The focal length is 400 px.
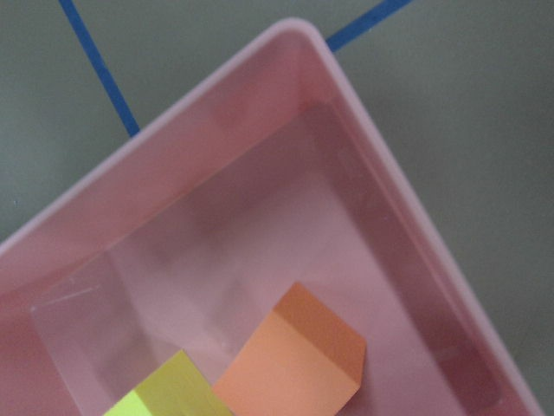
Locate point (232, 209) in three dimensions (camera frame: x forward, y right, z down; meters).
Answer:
(0.305, -0.034, 0.002)

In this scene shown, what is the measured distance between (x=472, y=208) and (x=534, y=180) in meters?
0.04

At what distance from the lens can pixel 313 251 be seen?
11.52 inches

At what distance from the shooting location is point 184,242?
1.037 feet

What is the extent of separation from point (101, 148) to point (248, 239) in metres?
0.15

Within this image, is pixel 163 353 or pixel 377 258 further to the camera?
pixel 163 353

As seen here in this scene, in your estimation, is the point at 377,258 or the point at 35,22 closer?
the point at 377,258

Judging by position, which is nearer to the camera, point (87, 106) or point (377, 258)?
point (377, 258)

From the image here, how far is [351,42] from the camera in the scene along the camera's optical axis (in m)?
0.28

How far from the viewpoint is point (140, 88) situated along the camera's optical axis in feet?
1.09

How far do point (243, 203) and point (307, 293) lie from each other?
0.269 ft

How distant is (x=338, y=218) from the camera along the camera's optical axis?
0.943ft

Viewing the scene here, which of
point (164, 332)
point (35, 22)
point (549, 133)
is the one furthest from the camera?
point (35, 22)

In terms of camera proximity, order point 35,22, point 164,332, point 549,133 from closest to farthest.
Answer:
1. point 549,133
2. point 164,332
3. point 35,22

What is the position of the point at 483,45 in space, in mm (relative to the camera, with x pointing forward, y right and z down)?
(264, 137, -107)

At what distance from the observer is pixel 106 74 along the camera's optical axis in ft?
1.11

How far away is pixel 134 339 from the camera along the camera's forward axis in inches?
13.06

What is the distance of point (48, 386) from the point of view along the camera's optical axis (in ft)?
1.11

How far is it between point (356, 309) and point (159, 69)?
244 millimetres

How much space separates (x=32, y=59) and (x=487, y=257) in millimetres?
411

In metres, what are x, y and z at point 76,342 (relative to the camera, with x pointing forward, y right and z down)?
(0.346, -0.174, 0.118)

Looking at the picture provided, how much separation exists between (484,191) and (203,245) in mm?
206

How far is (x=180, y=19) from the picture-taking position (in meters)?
0.32
